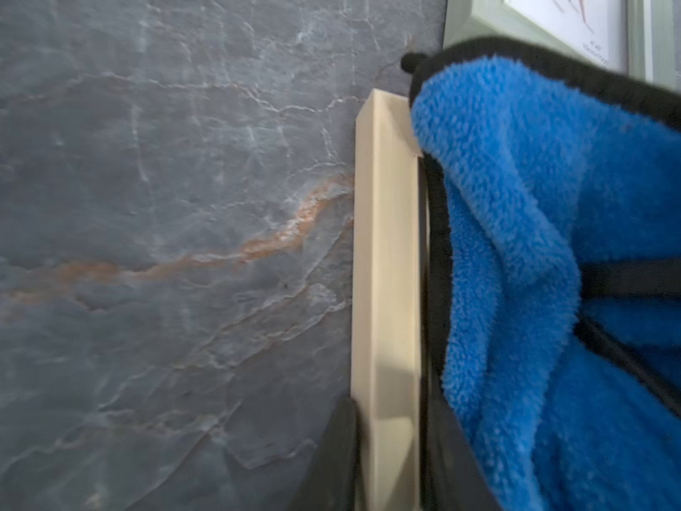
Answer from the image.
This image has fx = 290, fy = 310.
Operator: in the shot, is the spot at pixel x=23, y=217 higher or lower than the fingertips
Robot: higher
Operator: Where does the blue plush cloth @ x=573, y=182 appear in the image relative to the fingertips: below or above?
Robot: above
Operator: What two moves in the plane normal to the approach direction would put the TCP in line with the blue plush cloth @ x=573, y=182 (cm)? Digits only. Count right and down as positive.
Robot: +5.9, -6.6
